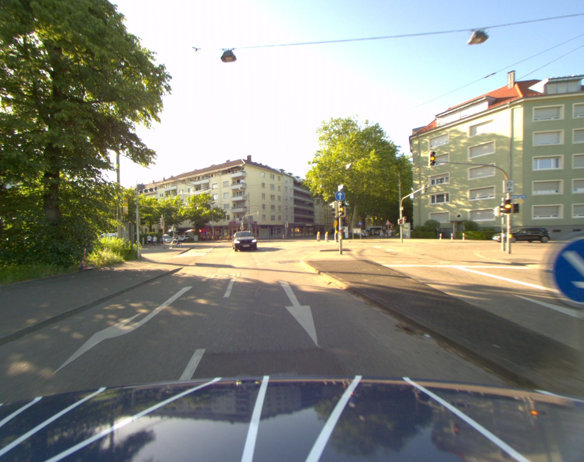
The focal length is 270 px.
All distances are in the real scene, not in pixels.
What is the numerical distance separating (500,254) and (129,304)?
15.7m

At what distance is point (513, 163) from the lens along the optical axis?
1436 inches

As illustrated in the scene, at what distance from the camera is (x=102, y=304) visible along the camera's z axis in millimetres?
6418

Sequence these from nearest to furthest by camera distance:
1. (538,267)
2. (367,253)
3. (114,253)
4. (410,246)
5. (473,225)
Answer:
(538,267) < (367,253) < (114,253) < (410,246) < (473,225)

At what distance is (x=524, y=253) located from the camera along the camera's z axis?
542 inches

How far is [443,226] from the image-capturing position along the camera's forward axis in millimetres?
41837

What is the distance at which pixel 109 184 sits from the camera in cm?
1368

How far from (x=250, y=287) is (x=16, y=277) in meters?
8.48

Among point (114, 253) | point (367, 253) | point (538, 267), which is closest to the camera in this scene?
point (538, 267)

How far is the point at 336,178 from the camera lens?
47.0 m

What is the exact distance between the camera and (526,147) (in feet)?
117

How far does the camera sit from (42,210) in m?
12.1

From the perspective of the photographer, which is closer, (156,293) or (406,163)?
(156,293)

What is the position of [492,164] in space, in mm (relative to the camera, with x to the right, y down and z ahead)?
(25857, -8550, 38663)

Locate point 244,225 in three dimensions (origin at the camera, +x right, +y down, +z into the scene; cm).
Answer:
(-1059, -121, 5799)

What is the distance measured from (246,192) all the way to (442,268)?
57026 millimetres

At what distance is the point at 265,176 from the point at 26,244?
63.1 meters

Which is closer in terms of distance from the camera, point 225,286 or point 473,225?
point 225,286

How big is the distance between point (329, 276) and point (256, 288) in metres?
2.17

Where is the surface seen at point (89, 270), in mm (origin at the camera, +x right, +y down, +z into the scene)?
(-9447, 1810, 11711)

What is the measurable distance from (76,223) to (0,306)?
25.9 feet

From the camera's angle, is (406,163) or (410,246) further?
(406,163)

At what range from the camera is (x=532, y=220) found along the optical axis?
35.7 metres
